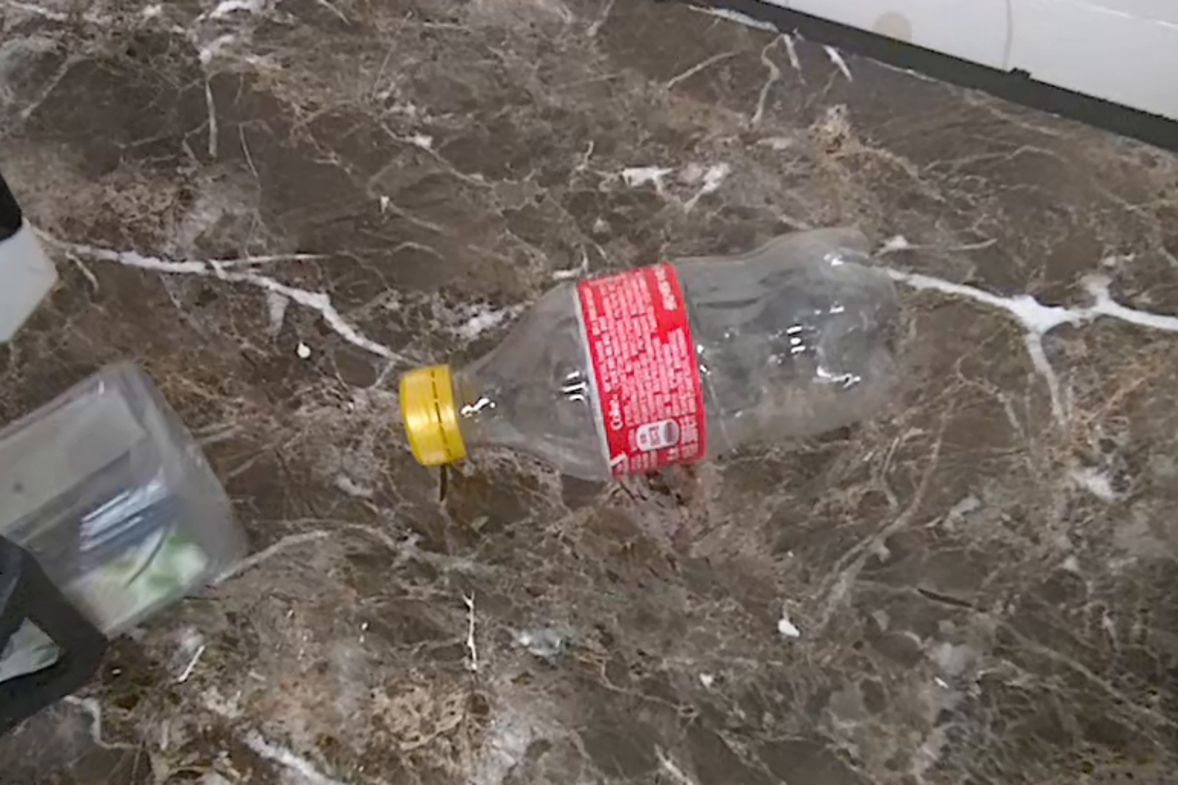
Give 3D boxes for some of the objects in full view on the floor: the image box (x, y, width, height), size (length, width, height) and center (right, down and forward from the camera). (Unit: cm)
- clear bottle with yellow cap: [400, 231, 501, 247], [15.8, 5.2, 6.1], [2.2, 0.5, 33.8] cm

